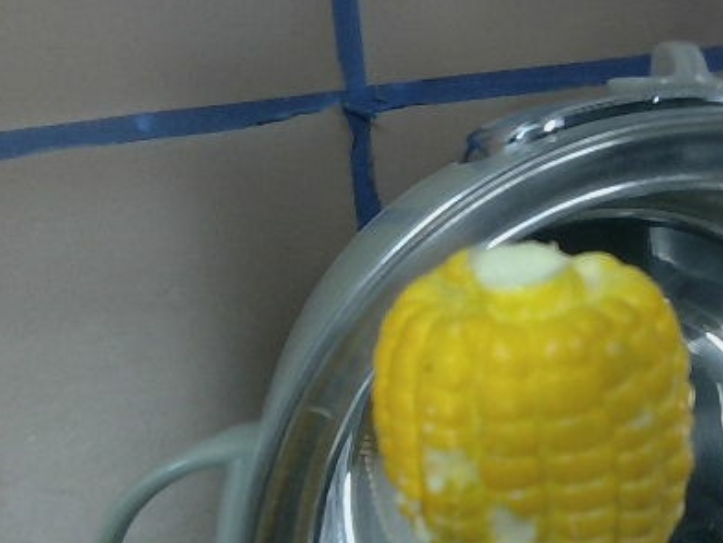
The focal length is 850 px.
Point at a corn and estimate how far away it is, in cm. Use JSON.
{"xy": [533, 390], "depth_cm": 12.2}
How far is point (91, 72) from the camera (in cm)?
31.3
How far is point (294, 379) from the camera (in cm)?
19.8
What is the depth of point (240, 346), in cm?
32.7
